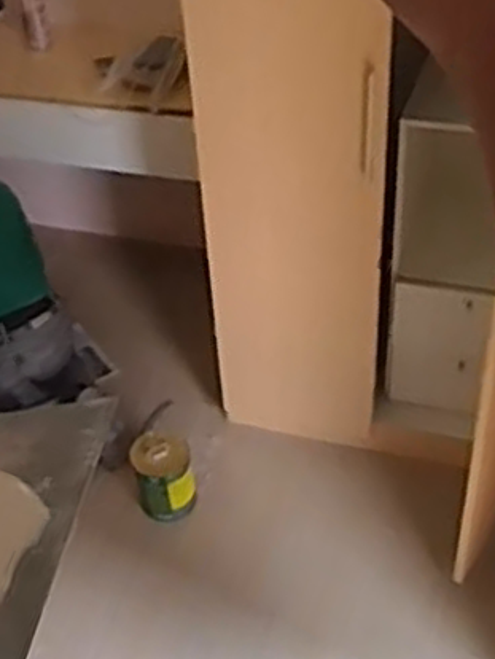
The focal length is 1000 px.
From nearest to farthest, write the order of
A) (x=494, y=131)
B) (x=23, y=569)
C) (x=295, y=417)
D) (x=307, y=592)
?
(x=494, y=131)
(x=23, y=569)
(x=307, y=592)
(x=295, y=417)

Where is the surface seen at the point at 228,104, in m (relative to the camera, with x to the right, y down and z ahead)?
(-0.045, -0.509, 2.320)

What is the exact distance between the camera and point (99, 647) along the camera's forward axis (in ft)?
8.046

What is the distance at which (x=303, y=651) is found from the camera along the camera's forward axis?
2.286 metres

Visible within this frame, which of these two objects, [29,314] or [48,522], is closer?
[48,522]

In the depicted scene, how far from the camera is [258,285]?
8.381 feet

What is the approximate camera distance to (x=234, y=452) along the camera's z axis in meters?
2.782

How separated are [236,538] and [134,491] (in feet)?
0.957

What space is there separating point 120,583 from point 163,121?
1244 millimetres

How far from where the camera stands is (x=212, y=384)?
9.493 feet

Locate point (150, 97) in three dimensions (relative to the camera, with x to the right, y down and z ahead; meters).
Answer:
(-0.263, -0.620, 2.739)

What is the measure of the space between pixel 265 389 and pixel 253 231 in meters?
0.476

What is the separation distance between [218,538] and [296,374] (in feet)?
1.564

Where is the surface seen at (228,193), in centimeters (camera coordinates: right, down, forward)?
(-4.8, -32.6, 245.0)

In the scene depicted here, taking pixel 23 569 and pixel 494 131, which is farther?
pixel 23 569

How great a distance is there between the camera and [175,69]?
2633mm

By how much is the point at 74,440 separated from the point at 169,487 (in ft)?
7.001

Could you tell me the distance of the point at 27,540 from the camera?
1.305ft

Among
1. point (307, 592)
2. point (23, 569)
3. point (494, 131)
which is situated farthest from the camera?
point (307, 592)

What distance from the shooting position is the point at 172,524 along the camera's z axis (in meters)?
2.588

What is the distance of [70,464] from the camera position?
0.415 metres
